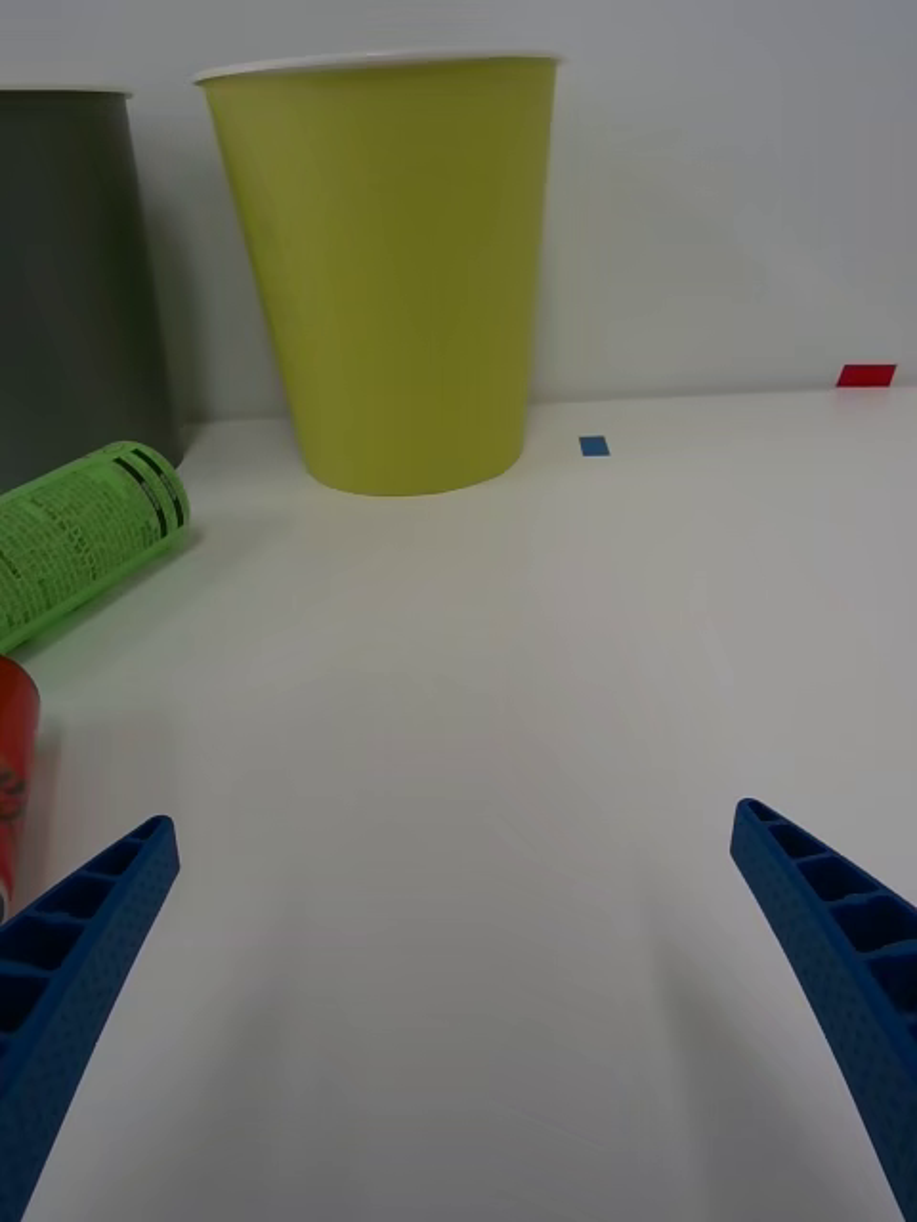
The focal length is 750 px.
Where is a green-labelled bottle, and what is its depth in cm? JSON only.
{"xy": [56, 545], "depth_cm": 34.8}
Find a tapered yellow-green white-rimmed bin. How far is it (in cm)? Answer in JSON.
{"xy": [392, 249], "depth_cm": 39.4}
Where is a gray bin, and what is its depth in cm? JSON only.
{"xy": [81, 340], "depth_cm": 45.2}
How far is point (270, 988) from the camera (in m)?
0.21
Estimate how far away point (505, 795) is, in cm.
26.5
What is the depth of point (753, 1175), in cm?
16.7
